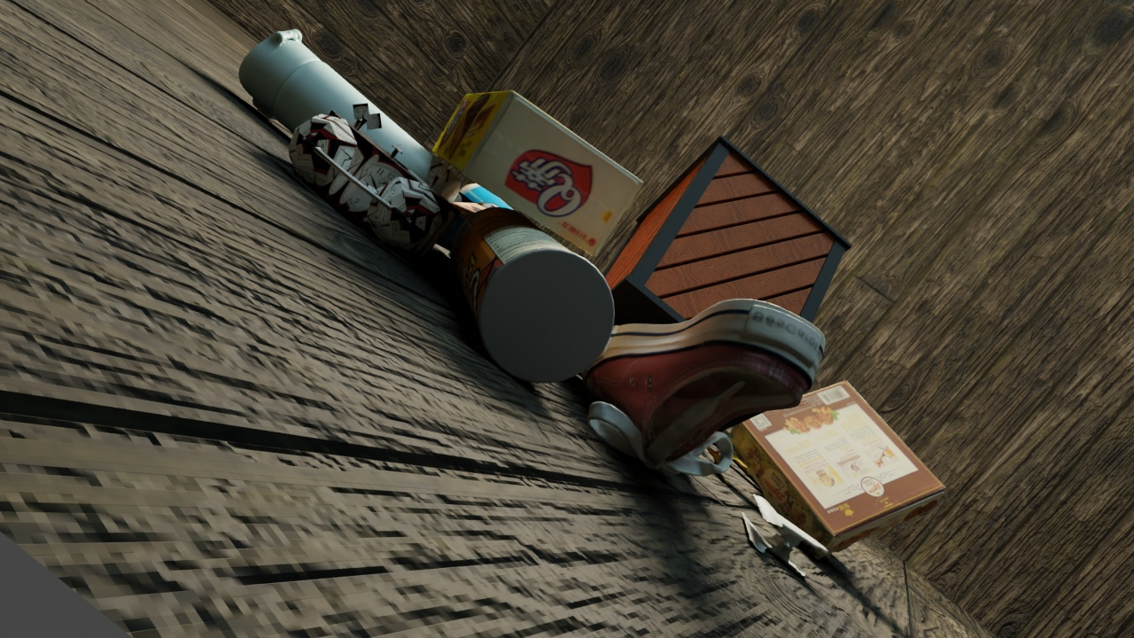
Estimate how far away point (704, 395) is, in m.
0.46
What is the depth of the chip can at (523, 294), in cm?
54.1
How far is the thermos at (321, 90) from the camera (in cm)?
70.3
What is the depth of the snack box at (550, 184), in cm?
62.4
